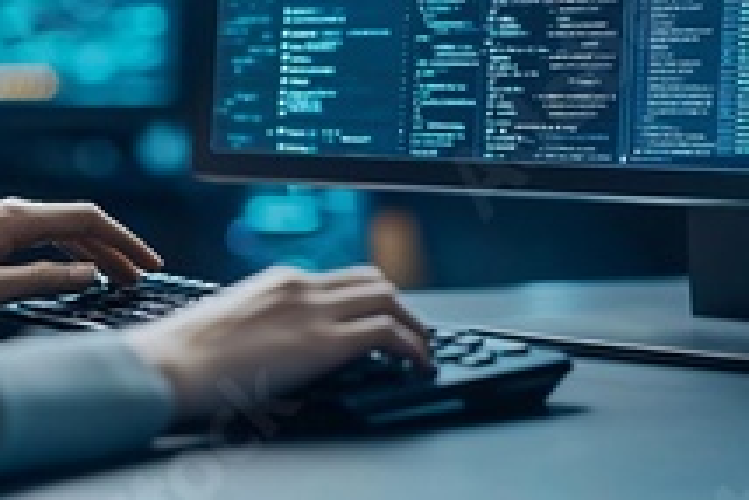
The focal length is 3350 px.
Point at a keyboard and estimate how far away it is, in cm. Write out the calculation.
Location: (358, 379)
Opposite edges: (1, 309), (547, 393)
Span in the image = sqrt((547 - 1)^2 + (393 - 309)^2) = 552 px
True span: about 29.0 cm
Depth = focal length * true span / span in the image = 3350 * 29.0 / 552 = 176.0 cm
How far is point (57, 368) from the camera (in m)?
1.625
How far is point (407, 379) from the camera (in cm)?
173.0
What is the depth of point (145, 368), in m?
1.645
